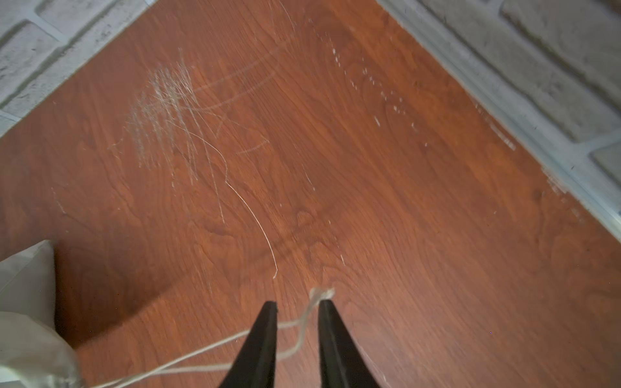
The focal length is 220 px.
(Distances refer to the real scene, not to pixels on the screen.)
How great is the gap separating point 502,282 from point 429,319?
66mm

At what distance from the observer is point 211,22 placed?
12.45 inches

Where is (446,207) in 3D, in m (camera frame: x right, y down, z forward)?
(0.136, 0.015, 0.202)

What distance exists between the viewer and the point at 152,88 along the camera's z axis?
0.32 metres

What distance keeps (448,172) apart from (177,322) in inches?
12.46

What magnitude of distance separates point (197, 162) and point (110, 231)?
14.5 centimetres

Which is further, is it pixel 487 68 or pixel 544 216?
pixel 487 68

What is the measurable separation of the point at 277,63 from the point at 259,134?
9.1 cm

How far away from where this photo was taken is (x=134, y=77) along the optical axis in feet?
1.08

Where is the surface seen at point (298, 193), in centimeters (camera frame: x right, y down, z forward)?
(-0.2, 0.3, 23.7)

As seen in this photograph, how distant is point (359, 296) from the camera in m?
0.20

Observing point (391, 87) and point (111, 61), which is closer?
point (391, 87)

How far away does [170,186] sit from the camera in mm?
276

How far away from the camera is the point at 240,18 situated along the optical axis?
305mm

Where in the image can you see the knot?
[322, 293]

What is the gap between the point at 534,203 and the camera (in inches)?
7.37

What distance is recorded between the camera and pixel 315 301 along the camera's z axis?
0.694ft

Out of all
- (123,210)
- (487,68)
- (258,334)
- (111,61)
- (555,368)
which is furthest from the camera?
(111,61)
